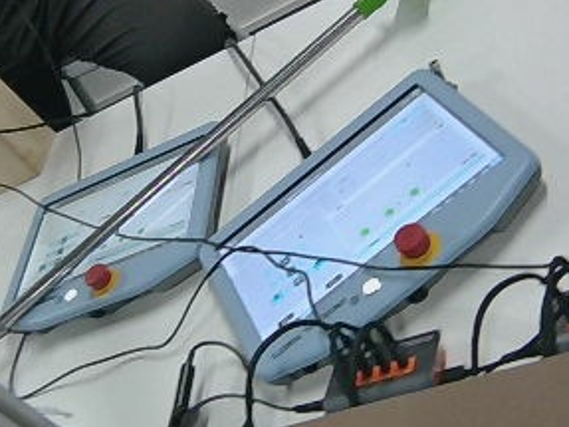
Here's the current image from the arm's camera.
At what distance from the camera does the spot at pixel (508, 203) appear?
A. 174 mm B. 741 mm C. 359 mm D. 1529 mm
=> B. 741 mm
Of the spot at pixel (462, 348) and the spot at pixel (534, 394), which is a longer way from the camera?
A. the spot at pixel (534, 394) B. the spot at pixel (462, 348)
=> B. the spot at pixel (462, 348)
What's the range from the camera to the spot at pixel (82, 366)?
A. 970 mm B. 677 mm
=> A. 970 mm
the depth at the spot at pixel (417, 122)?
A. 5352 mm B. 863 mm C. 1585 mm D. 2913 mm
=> B. 863 mm
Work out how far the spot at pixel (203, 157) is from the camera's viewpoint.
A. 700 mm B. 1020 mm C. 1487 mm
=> B. 1020 mm
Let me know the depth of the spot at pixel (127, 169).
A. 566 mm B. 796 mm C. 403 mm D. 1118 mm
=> D. 1118 mm
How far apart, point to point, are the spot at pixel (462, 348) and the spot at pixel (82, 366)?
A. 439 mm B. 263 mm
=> A. 439 mm
